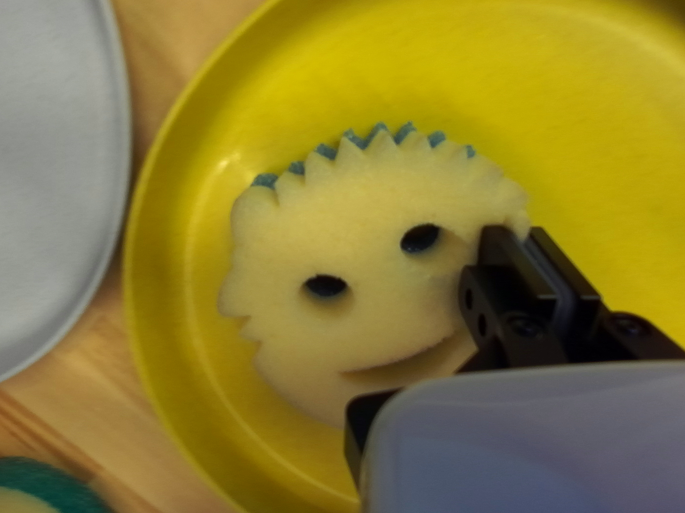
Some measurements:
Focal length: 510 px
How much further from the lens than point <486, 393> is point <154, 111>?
I'd say 11.0 cm.
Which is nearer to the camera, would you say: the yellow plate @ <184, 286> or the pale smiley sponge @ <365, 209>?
Closer: the pale smiley sponge
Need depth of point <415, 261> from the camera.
It's roughly 16.1 cm from the lens.
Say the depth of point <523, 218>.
The camera is 15.1 cm from point <523, 218>.
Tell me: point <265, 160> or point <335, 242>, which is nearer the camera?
It looks like point <335, 242> is nearer.
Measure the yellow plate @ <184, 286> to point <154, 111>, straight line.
Just about 6.9 cm.
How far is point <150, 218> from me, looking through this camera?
Point <150, 218> sits about 18.0 cm away.
